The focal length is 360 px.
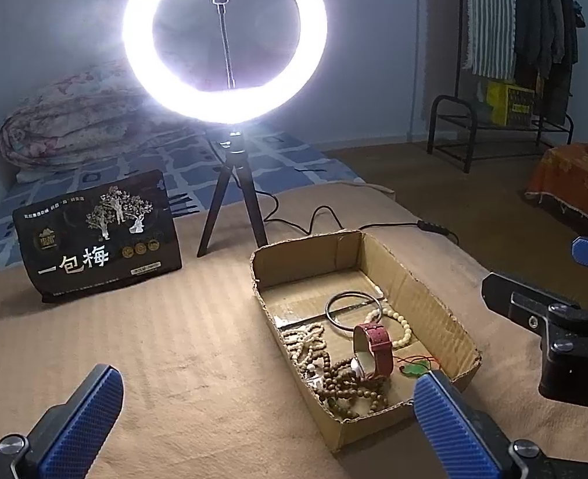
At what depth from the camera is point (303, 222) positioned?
0.640 meters

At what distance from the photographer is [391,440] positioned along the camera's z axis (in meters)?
0.292

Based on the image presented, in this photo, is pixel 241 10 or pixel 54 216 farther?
pixel 54 216

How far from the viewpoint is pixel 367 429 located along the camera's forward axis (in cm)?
26.8

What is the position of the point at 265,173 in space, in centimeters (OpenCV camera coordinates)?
(-7.0, -16.3, 87.6)

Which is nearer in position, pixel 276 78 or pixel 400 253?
pixel 276 78

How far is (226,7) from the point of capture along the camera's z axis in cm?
37.5

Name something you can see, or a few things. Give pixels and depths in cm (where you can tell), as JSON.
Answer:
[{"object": "dark metal bangle", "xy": [354, 309]}, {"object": "red watch", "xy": [377, 347], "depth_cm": 30.9}, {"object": "shallow cardboard box", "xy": [438, 309], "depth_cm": 36.8}]

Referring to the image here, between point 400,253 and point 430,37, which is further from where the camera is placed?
point 430,37

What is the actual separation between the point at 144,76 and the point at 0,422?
0.449m

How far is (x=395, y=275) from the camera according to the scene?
0.435m

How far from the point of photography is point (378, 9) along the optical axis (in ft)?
5.640

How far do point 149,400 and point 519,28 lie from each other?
8.383 ft

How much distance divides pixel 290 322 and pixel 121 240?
0.266m

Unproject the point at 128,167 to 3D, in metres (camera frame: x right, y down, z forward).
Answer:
(-0.484, -0.222, 0.969)

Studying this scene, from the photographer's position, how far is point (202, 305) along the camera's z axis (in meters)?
0.455

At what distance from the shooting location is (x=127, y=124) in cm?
104.9

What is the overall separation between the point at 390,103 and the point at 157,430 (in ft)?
7.140
